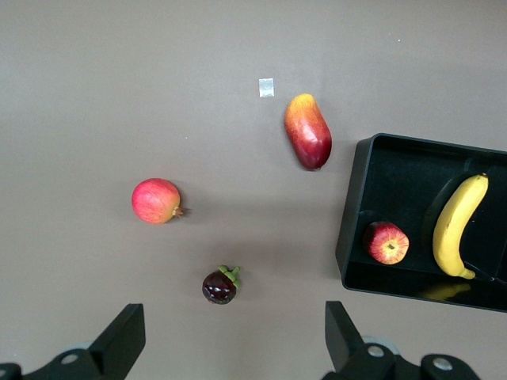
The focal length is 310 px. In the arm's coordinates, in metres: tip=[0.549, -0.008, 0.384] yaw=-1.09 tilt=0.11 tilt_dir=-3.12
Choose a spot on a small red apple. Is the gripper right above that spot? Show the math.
Small red apple: at (386, 243)
Going straight down, the gripper lands at: (260, 188)
Error right in the picture ≈ 0.204 m
Error up in the picture ≈ -0.084 m
Picture right, in the arm's axes = (cos(yaw), sin(yaw)) = (cos(-1.09), sin(-1.09)) = (0.462, -0.887)
Picture up, in the arm's axes = (-sin(yaw), cos(yaw)) = (0.887, 0.462)
Move = error right × picture right + error up × picture up = 0.204 × (0.462, -0.887) + (-0.084) × (0.887, 0.462) = (0.020, -0.220) m
New position = tip + move = (0.549, -0.008) + (0.020, -0.220) = (0.569, -0.228) m
Length of the move = √(0.020² + (-0.220)²) = 0.221 m
Lined up (within 0.02 m)? 0.221 ≥ 0.02, so no
